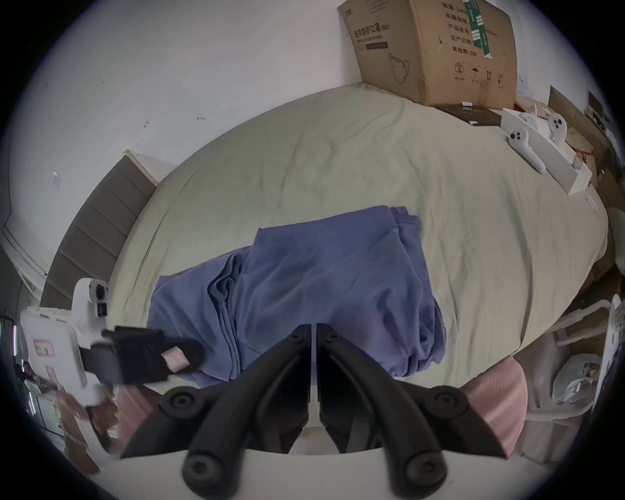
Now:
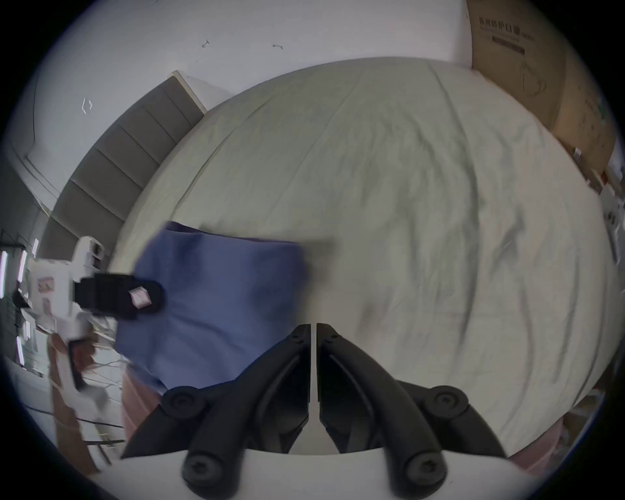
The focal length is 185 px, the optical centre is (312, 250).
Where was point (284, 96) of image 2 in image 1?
[203, 167]
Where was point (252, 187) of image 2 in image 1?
[178, 241]
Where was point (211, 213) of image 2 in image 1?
[159, 262]
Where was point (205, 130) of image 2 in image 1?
[156, 203]
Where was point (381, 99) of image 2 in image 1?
[254, 154]
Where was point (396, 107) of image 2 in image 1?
[259, 159]
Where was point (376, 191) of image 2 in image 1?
[226, 225]
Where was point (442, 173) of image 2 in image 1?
[265, 199]
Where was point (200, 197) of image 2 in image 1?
[154, 254]
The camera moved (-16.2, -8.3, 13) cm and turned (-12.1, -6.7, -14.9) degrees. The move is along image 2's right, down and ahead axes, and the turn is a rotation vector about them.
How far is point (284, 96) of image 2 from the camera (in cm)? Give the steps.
Same point in image 1: (203, 167)
Lens distortion: too large to triangulate
Depth by eye ≈ 41.1 cm
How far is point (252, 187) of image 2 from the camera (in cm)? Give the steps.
Same point in image 1: (178, 241)
Lens distortion: too large to triangulate
Depth by eye ≈ 24.4 cm
